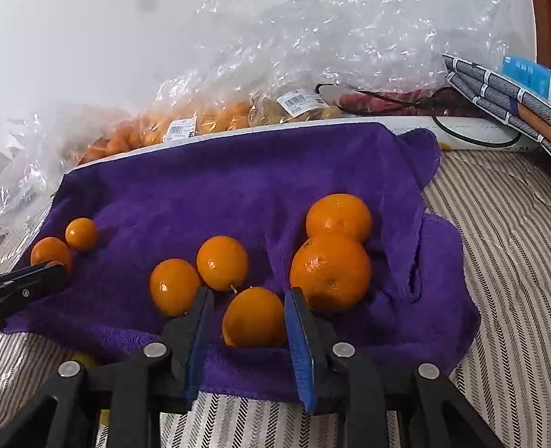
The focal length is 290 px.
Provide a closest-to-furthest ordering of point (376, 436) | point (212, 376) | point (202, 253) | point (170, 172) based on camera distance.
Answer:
point (376, 436) → point (212, 376) → point (202, 253) → point (170, 172)

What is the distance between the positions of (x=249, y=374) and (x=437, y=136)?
260 millimetres

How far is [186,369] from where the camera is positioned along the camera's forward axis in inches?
2.78

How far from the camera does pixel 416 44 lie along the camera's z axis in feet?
0.875

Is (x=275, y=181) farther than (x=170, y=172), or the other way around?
(x=170, y=172)

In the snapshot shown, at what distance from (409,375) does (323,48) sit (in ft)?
1.193

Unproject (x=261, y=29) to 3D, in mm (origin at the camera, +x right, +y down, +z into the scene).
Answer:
(-13, -272, 334)

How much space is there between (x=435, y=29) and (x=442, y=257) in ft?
1.091

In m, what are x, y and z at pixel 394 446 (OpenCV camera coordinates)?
(0.057, 0.100, 0.092)

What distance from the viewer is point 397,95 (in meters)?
0.269

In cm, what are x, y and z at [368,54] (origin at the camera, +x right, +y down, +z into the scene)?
(12.3, -21.3, 30.4)

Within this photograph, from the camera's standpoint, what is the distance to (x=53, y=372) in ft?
0.460

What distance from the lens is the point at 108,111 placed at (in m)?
0.375

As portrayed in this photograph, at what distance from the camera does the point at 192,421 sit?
11.7 centimetres

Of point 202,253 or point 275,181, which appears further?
point 275,181

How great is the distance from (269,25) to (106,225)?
0.333 m

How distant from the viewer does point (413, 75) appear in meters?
0.256

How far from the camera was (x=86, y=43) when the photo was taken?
342mm

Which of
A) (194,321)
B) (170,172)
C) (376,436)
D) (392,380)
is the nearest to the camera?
(376,436)

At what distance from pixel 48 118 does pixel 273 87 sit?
0.972 feet

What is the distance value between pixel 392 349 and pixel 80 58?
1.903 feet

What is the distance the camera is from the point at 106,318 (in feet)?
0.548

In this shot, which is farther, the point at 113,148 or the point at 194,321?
the point at 113,148
